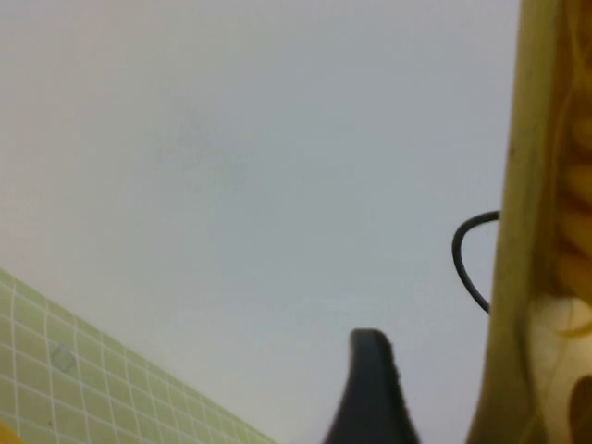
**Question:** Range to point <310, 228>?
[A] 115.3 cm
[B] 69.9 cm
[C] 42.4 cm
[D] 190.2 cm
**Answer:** [B]

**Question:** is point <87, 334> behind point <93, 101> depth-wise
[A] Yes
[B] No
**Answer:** [A]

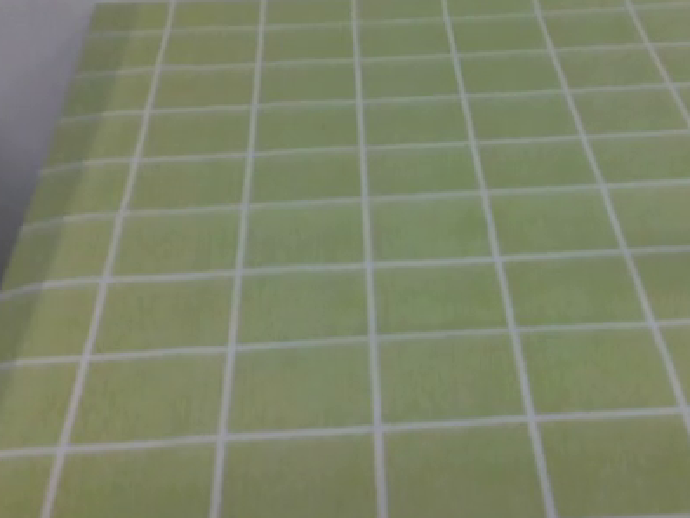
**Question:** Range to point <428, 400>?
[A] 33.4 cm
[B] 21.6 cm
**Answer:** [A]

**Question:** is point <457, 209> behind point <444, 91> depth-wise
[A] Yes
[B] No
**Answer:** [B]

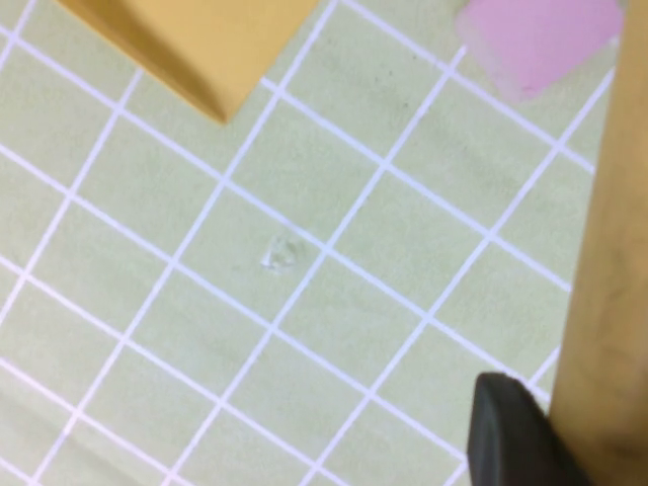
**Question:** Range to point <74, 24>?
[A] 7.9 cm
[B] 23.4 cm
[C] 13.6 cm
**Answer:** [B]

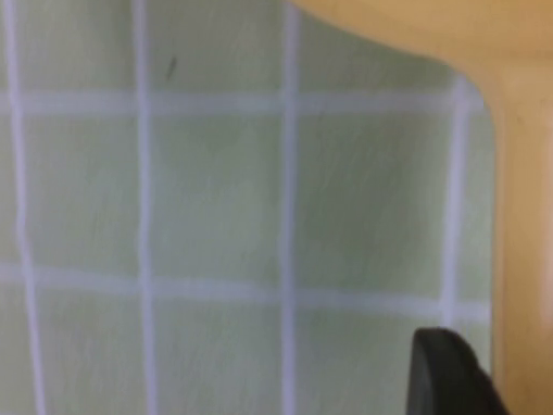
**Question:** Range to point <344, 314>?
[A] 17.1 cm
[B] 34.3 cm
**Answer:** [A]

